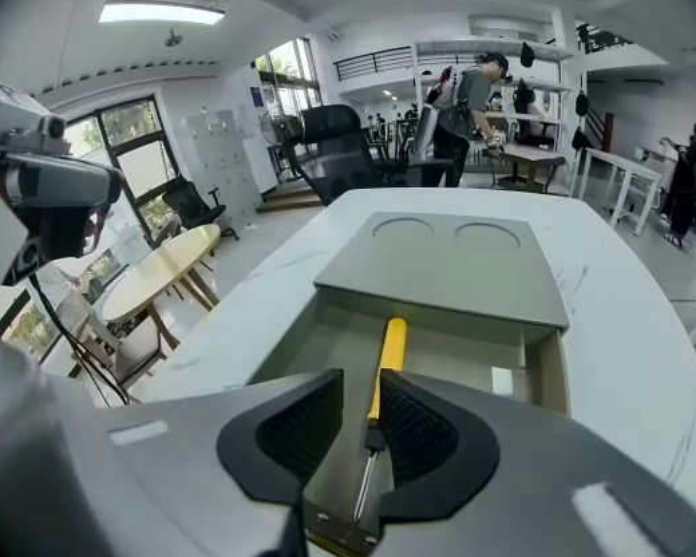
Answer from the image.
Input: What's the distance between the spot at pixel <536, 344> and the spot at pixel <283, 222> (feet)? A rough figure will do.
Output: ~10 ft
Input: Now find how far the spot at pixel <285, 123> is from the spot at pixel <352, 220>. Give it in feet. A rough figure will do.
Output: Estimated: 16 ft.
Input: How far is the spot at pixel <265, 145> to the spot at pixel <510, 115> (feet)? A rough figure will do.
Output: Looks like 13 ft.
